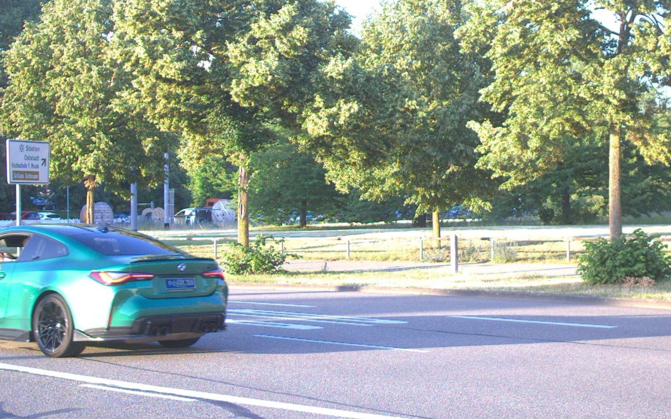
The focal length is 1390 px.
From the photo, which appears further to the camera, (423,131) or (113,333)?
(423,131)

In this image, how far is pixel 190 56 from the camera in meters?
31.3

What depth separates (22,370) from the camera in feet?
44.2

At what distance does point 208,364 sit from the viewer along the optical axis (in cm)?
1403

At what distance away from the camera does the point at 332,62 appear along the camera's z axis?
110 ft

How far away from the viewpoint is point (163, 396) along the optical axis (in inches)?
453

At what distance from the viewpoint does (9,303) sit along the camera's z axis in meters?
15.3

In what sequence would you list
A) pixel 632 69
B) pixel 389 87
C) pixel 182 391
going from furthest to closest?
pixel 389 87 → pixel 632 69 → pixel 182 391

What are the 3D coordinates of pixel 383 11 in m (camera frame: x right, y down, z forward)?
(1.39, -5.72, 40.38)

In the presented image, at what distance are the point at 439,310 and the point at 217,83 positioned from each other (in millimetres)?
12147

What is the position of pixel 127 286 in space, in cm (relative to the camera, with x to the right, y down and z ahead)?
(-208, 76, 1392)

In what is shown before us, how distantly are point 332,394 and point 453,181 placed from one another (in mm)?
26629

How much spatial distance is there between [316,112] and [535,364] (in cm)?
1857

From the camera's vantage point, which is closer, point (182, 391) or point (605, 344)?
point (182, 391)

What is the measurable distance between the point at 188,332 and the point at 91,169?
32917 mm

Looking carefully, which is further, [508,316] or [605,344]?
[508,316]

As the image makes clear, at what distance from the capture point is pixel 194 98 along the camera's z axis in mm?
33426

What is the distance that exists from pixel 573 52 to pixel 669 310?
5730 mm

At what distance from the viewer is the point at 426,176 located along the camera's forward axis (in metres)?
38.4

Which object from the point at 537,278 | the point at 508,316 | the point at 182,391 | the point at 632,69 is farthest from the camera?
the point at 537,278

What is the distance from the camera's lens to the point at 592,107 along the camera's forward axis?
27.3 m

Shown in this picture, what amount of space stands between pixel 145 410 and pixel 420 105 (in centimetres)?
2272

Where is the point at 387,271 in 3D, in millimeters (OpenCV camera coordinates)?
(1237, 1495, 33432)
